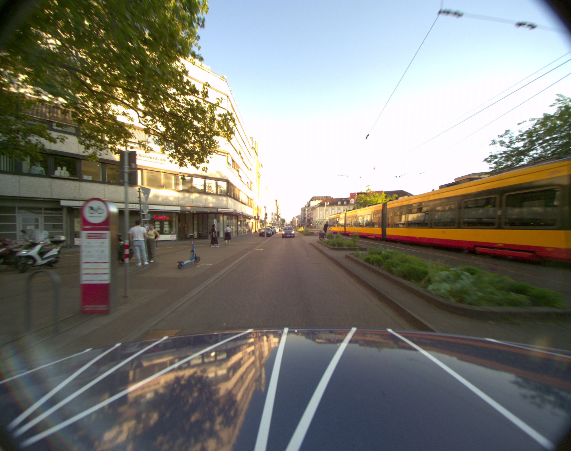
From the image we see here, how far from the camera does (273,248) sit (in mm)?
14618

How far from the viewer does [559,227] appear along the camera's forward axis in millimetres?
6031

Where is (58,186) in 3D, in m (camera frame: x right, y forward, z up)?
(-15.95, 14.05, 2.88)

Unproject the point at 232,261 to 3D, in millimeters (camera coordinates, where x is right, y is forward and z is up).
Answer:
(-2663, 9772, -1621)

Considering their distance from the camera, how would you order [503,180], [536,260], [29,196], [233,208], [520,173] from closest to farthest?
1. [536,260]
2. [520,173]
3. [503,180]
4. [29,196]
5. [233,208]

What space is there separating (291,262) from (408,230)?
8873 mm

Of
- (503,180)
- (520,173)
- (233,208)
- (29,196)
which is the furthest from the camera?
(233,208)

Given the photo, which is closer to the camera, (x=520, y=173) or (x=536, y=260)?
(x=536, y=260)

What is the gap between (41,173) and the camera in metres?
13.6

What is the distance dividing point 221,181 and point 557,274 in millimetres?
23537

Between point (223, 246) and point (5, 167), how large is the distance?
17.8 metres

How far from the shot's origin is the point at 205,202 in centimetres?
2132

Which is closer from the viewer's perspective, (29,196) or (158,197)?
(29,196)

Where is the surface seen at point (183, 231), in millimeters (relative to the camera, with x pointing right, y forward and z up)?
(-12173, 23656, -417)

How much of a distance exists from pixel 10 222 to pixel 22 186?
251cm

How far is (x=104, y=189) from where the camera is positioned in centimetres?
1572

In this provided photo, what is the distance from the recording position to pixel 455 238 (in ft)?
31.0

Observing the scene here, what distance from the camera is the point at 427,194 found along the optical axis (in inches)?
449

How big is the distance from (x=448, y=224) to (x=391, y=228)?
3.47 meters

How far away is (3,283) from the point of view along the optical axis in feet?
18.0

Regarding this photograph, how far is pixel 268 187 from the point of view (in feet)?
253

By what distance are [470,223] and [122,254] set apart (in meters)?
12.4

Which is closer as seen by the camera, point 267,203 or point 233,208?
point 233,208
